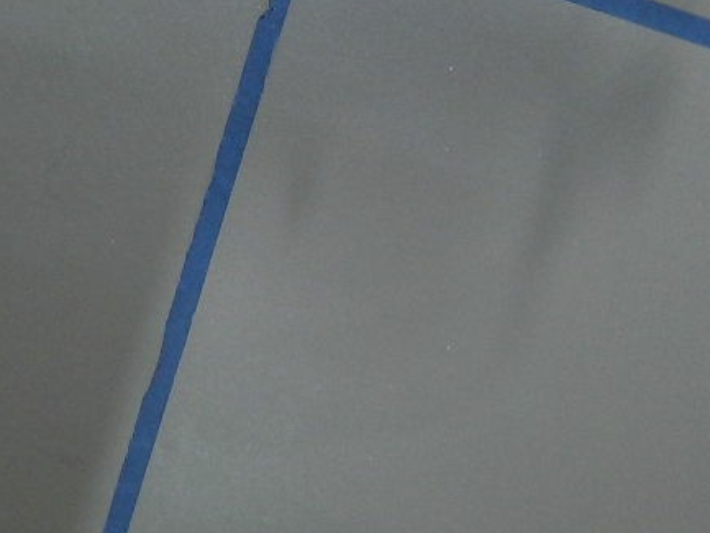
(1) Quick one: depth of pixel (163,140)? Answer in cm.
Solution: 29.7
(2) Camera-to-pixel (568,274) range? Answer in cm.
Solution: 31.6
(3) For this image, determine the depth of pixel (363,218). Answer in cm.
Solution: 30.7
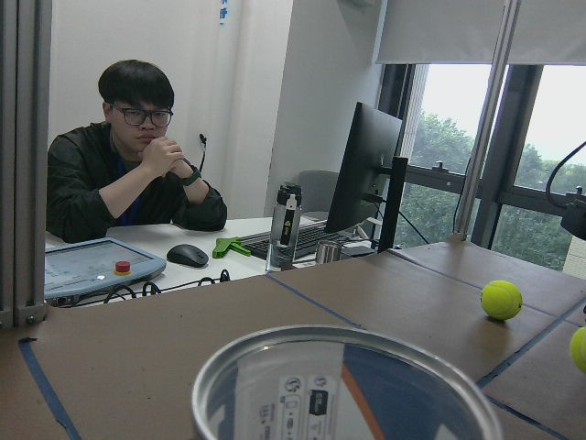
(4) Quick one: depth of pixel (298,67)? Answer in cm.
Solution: 240.1
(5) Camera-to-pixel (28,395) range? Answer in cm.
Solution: 39.0
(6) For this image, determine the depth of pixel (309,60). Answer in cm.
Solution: 244.7
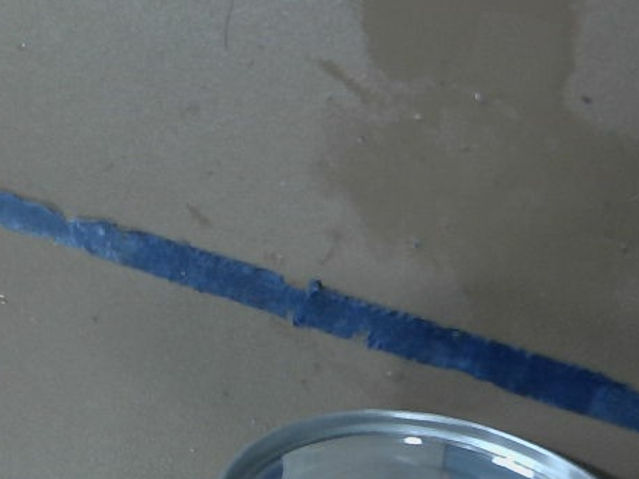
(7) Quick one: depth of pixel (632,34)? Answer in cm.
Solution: 12.1
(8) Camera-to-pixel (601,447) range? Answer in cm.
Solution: 13.2
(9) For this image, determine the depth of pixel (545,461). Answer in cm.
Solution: 13.5
